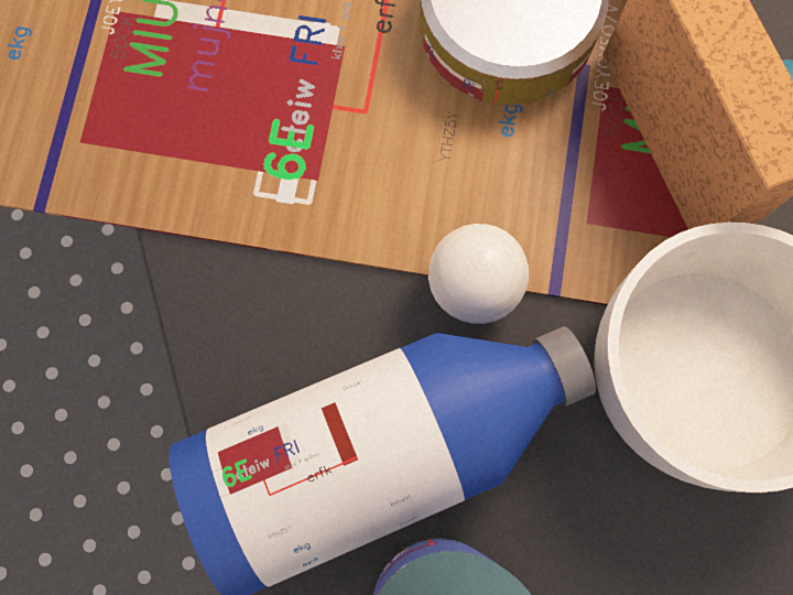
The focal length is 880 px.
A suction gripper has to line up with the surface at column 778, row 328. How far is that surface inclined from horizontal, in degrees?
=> 0 deg.
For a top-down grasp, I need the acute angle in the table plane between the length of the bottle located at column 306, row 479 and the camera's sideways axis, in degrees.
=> 23 deg.
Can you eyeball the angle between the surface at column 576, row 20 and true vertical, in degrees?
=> 90 deg.
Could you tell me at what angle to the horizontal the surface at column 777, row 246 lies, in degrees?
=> 88 deg.
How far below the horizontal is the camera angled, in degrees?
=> 77 deg.
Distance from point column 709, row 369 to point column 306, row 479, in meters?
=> 0.185 m.
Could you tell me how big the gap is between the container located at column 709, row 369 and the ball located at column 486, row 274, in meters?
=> 0.034 m.
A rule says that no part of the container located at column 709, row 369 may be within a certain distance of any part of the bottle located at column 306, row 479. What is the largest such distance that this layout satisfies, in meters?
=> 0.004 m.
